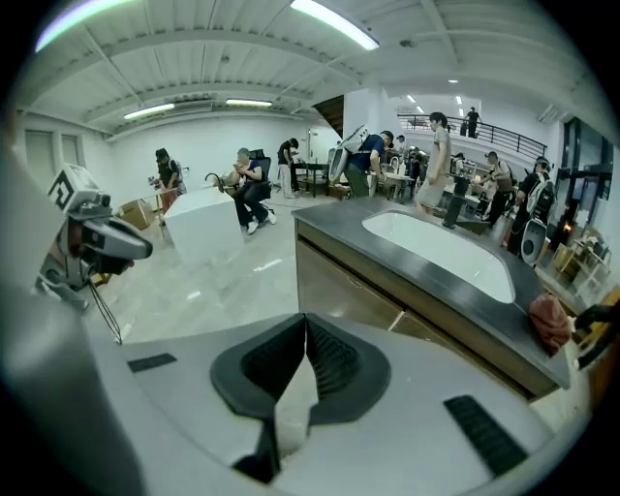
the spot at pixel <323, 108> camera distance: 3496 mm
sensor-to-spot at pixel <190, 334> distance: 742 mm
the spot at pixel <349, 312> or the spot at pixel <377, 144> farther away: the spot at pixel <377, 144>
distance from camera to the spot at pixel <239, 315>: 927 mm
the spot at pixel <239, 315> distance from the spot at pixel <349, 312>: 862 mm
estimated 3D distance, the spot at pixel <377, 144> to the spot at pixel <323, 108>: 3530 mm
depth of the spot at pixel <347, 260>: 336 mm
the spot at pixel <341, 187> depth (from camera): 3470 mm
